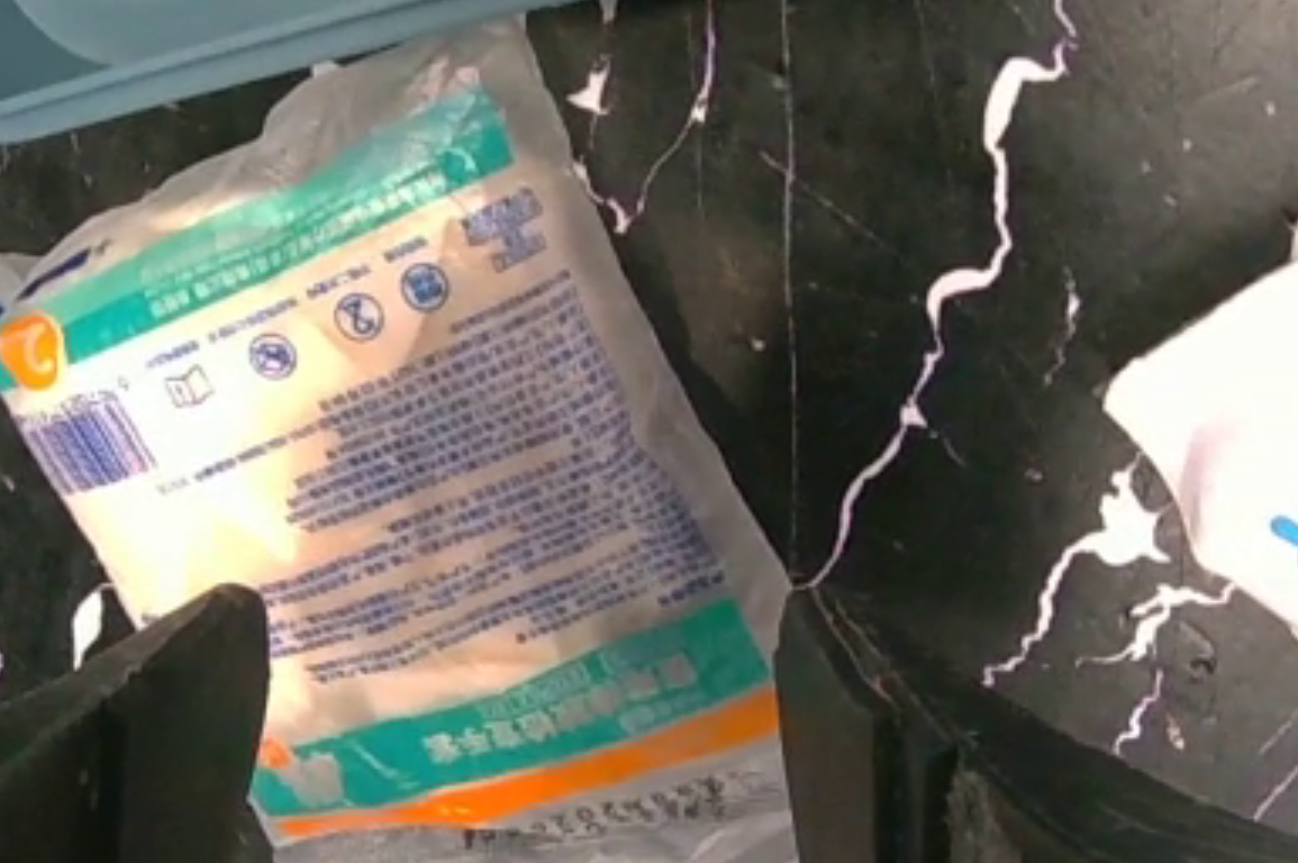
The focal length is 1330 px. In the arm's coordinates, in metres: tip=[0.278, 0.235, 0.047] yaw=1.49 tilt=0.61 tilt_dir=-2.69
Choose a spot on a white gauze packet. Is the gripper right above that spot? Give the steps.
White gauze packet: at (345, 375)
Going straight down, the gripper lands at: (554, 565)
Error right in the image ≈ -0.023 m
Error up in the image ≈ 0.023 m
Image right, in the arm's axes = (cos(yaw), sin(yaw)) = (cos(1.49), sin(1.49)) = (0.081, 0.997)
Image up, in the arm's axes = (-sin(yaw), cos(yaw)) = (-0.997, 0.081)
Move = error right × image right + error up × image up = -0.023 × (0.081, 0.997) + 0.023 × (-0.997, 0.081) = (-0.025, -0.021) m
Goal = tip + move = (0.278, 0.235) + (-0.025, -0.021) = (0.253, 0.214) m
Distance to move = √((-0.025)² + (-0.021)²) = 0.033 m
Lined up (within 0.02 m)? 0.033 ≥ 0.02, so no
